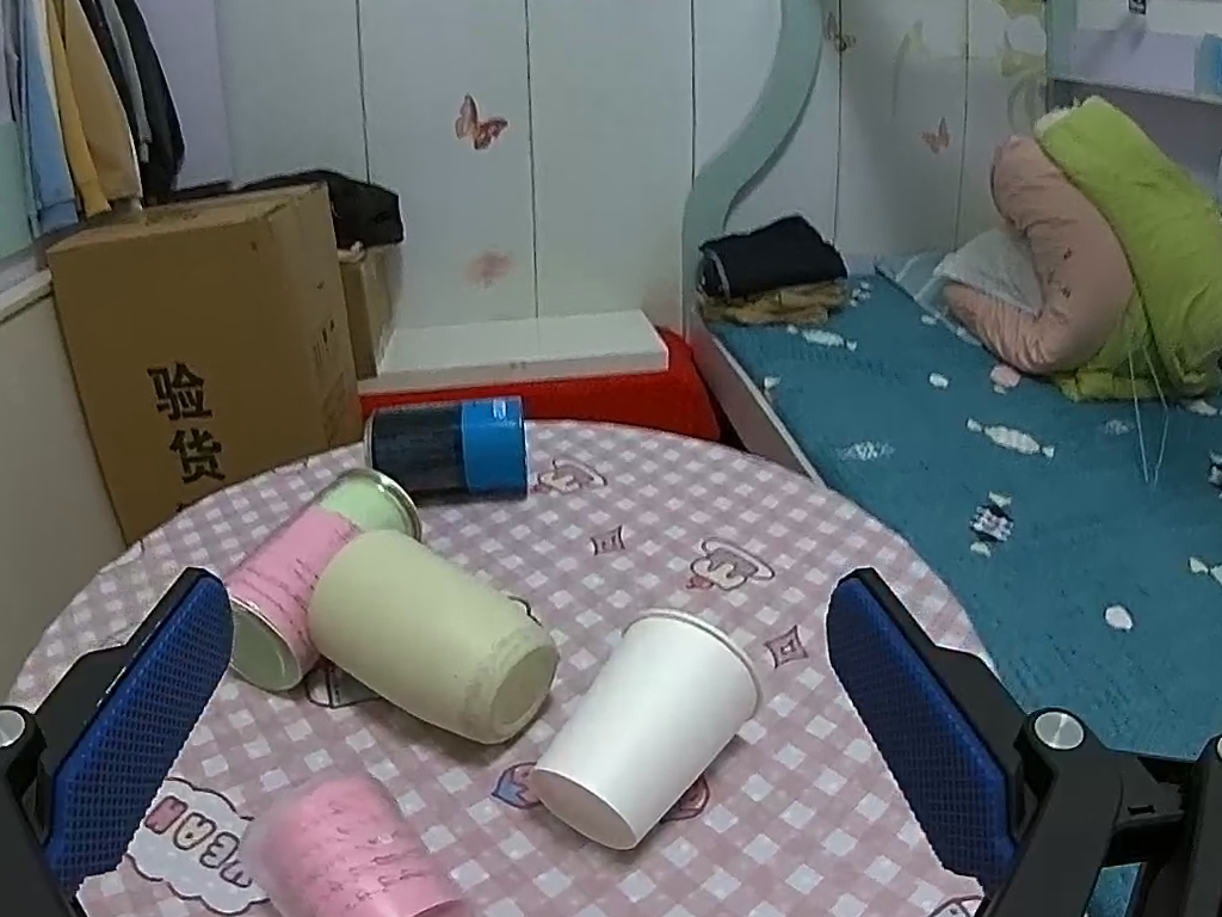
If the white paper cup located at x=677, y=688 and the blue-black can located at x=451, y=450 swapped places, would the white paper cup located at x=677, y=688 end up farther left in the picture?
Yes
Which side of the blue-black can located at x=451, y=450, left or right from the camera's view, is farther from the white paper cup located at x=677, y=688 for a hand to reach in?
Left
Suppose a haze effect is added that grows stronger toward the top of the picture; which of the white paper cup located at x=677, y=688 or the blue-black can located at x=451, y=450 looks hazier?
The blue-black can
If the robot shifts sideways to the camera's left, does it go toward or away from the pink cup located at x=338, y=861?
Toward
